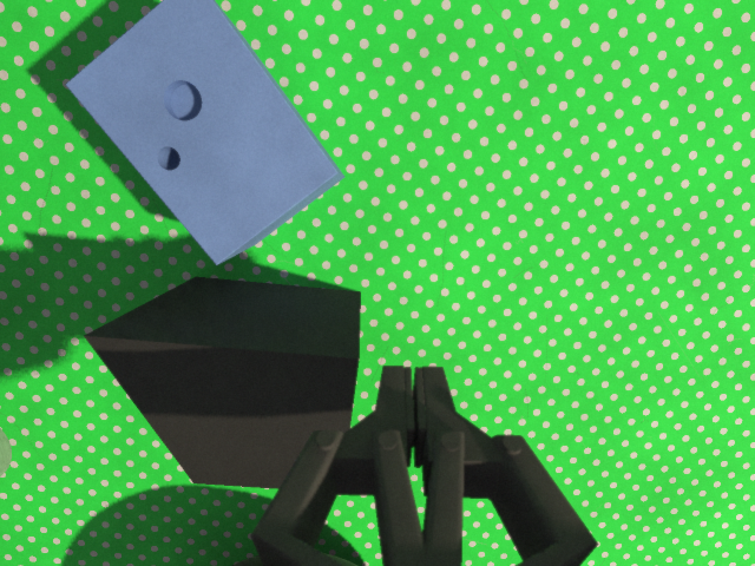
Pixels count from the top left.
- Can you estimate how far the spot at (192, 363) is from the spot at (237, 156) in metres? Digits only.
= 0.076
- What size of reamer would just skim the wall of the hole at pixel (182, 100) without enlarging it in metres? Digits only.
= 0.013
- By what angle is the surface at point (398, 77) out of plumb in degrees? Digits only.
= 90
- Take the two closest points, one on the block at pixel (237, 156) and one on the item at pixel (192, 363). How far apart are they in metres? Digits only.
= 0.020
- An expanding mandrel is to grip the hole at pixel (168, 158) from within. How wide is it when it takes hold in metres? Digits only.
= 0.008
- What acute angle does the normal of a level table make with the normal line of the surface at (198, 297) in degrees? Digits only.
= 90
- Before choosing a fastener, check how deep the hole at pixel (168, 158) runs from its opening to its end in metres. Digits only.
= 0.011
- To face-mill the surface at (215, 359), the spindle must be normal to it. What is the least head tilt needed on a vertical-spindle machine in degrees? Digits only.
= 36
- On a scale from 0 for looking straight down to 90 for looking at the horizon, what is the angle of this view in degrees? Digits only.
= 13
